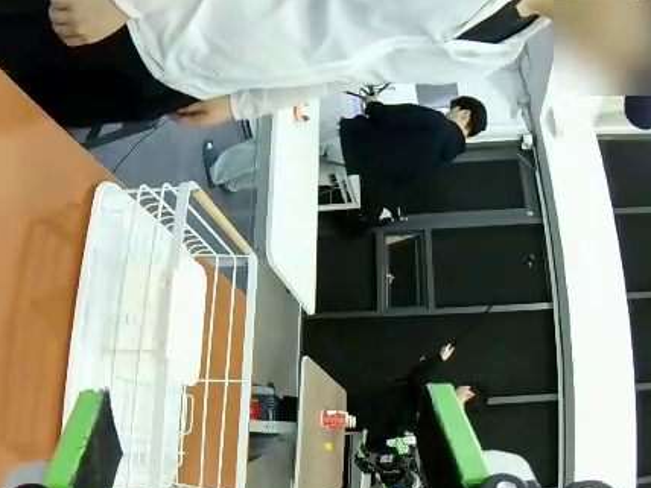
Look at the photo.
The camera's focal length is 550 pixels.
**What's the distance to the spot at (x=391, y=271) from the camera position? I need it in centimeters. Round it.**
It's about 433 cm away.

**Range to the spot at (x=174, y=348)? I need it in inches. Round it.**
I'd estimate 25 in.

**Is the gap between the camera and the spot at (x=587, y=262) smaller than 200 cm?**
no

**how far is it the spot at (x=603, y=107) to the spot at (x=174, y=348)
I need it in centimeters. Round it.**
They're about 458 cm apart.

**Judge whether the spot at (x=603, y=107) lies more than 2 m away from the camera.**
yes

